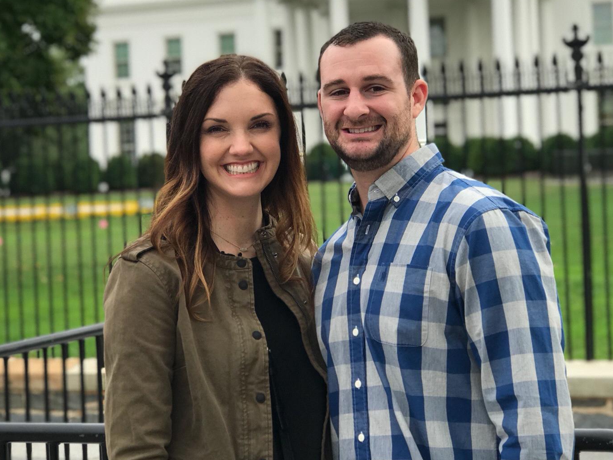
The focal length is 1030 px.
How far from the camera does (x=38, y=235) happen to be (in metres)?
20.3

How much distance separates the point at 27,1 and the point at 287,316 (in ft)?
42.7

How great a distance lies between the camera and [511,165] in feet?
90.7

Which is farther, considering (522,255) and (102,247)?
(102,247)

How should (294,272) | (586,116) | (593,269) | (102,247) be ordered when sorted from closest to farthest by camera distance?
(294,272) → (593,269) → (102,247) → (586,116)

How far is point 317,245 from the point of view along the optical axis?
8.08ft

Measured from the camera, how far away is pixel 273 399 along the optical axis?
2117 mm

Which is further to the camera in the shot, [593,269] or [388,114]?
[593,269]

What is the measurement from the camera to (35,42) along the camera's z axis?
48.3 ft

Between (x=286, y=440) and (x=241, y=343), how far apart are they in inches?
8.7

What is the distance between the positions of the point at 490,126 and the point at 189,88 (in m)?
39.1

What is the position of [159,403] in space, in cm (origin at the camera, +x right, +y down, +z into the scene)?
(-29, 34, 200)

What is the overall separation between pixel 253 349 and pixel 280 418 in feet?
0.50

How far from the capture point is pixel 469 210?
1909mm

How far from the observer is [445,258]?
1923 mm

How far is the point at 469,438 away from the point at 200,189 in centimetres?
77

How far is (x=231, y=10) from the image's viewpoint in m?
53.1

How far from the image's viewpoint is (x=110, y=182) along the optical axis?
2828 centimetres

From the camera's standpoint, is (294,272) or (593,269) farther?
(593,269)

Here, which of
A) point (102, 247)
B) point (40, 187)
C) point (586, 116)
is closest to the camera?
point (102, 247)

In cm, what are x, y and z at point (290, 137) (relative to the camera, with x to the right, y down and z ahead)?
(-4, -21, 227)

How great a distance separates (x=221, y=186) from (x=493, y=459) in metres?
0.77

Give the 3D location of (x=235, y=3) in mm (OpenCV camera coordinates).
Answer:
(-3709, -11749, 53128)
